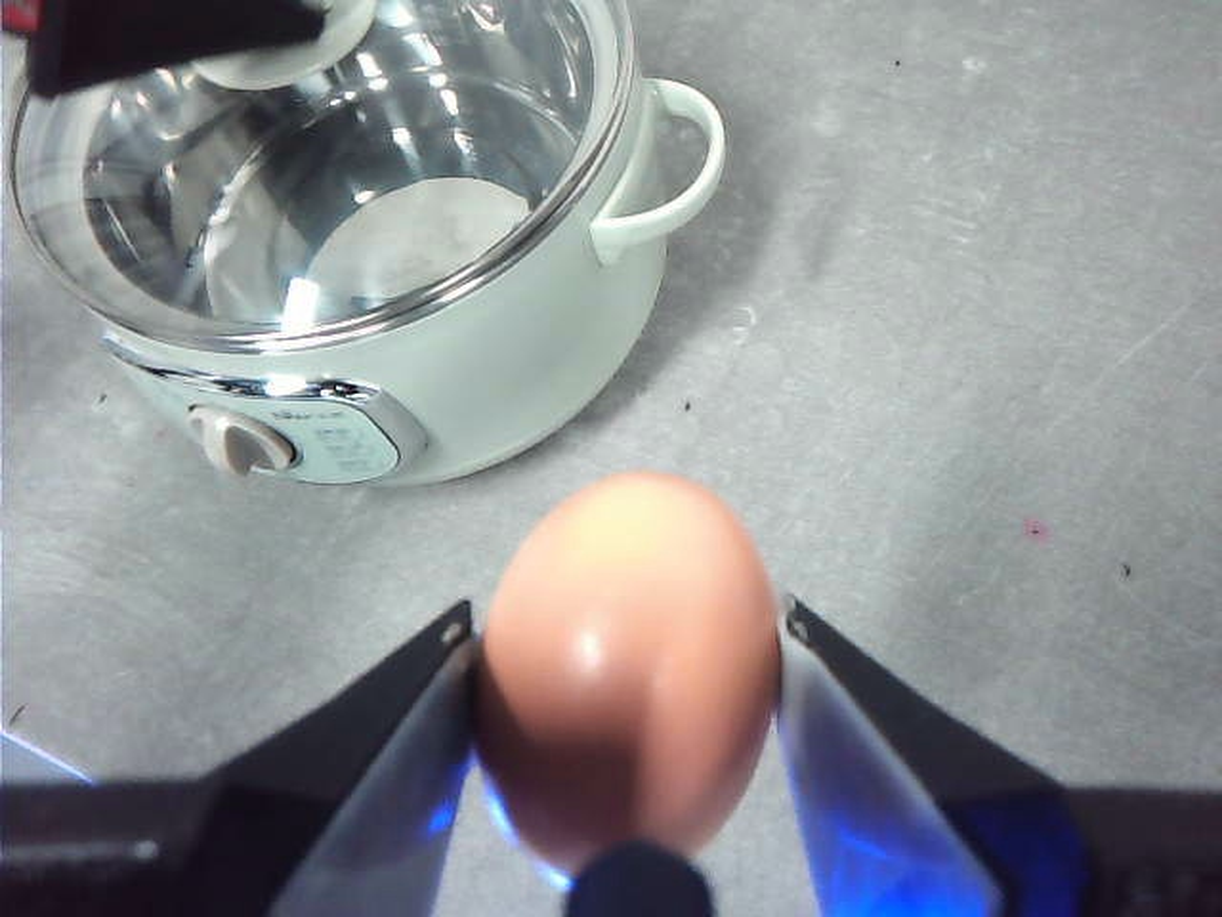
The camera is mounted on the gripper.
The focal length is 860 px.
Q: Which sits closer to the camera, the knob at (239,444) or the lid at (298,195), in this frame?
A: knob
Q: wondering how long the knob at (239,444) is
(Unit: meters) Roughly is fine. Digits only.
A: 0.04
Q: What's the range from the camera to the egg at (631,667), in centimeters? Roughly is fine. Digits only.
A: 10
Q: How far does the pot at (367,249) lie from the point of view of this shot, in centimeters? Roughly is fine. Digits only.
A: 43
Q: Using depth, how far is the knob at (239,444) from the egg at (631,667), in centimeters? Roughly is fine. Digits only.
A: 26
